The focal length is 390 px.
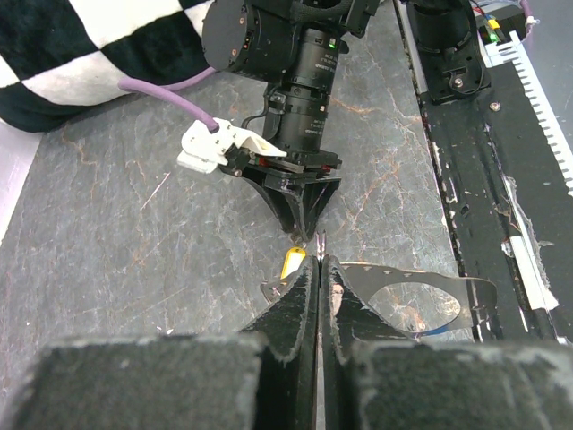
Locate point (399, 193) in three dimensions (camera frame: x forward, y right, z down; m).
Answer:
(0.418, 0.126, -0.023)

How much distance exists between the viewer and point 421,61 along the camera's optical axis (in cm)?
47.8

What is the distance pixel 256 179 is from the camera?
0.37m

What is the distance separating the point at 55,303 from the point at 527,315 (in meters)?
0.59

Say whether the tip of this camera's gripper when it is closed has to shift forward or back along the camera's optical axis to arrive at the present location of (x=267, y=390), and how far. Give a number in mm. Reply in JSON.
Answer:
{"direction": "back", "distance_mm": 109}

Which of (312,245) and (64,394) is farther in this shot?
(312,245)

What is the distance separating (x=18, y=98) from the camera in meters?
0.68

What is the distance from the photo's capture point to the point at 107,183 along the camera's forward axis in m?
0.65

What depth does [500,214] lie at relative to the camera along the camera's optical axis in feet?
1.18

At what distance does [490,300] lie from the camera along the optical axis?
0.33 meters

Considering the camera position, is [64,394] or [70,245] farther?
[70,245]

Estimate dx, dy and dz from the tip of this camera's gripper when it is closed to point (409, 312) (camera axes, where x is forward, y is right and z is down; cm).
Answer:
(20.8, 10.4, 7.3)

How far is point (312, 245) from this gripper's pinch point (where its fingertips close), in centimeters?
28.7

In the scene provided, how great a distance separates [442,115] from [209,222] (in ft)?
1.05

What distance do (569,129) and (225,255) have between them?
40.5 cm

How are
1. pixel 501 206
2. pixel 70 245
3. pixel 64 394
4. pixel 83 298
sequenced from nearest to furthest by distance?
pixel 64 394
pixel 501 206
pixel 83 298
pixel 70 245

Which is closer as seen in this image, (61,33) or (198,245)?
(198,245)

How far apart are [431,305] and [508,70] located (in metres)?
0.29

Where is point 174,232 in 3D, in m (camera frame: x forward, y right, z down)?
(0.535, -0.149, 0.023)

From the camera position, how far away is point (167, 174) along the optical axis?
1.955 feet

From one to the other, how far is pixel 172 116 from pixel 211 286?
0.32 meters

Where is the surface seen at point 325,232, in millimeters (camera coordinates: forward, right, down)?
(432, 44, 20)

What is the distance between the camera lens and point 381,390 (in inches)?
1.20

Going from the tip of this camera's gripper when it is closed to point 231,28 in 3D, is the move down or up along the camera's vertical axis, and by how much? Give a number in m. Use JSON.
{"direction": "up", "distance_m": 0.155}

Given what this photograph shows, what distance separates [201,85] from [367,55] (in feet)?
0.93

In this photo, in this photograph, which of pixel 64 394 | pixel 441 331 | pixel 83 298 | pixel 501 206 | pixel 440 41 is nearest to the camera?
pixel 64 394

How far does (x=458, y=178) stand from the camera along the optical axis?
1.301 ft
